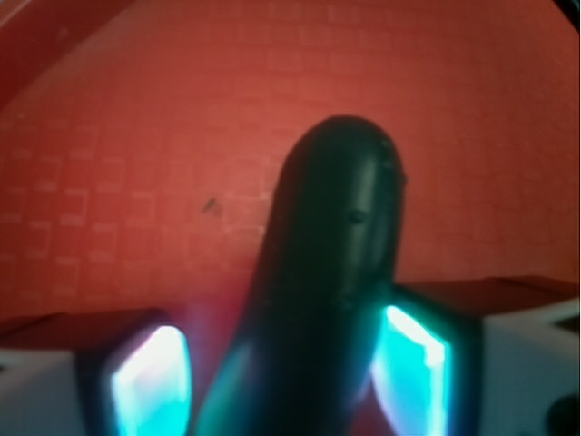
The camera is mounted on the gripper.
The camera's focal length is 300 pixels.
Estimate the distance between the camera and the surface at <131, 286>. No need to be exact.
The surface at <131, 286> sits about 89 mm away.
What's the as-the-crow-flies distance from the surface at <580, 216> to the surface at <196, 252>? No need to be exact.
That's roughly 136 mm.
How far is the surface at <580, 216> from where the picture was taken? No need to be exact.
Its depth is about 97 mm.
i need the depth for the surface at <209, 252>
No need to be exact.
Roughly 92 mm from the viewpoint.
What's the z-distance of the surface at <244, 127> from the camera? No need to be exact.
Maybe 97 mm.
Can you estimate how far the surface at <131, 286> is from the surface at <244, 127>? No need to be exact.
About 61 mm.
